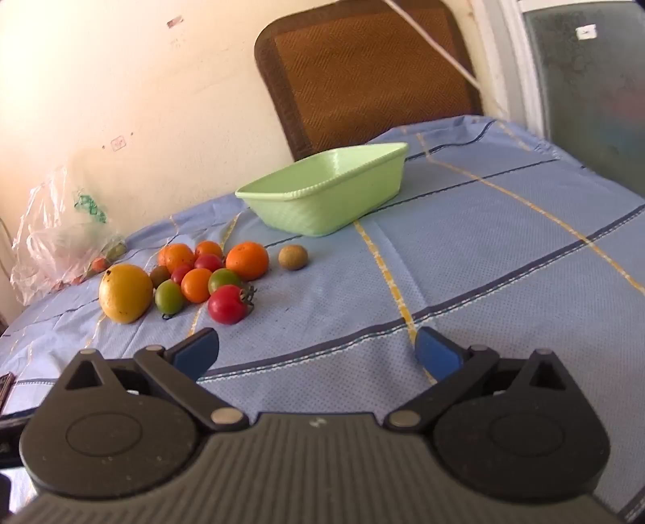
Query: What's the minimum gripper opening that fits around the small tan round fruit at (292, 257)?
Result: 25 mm
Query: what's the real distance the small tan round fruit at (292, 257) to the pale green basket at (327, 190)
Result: 68 mm
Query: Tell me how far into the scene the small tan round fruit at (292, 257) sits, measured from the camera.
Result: 248 mm
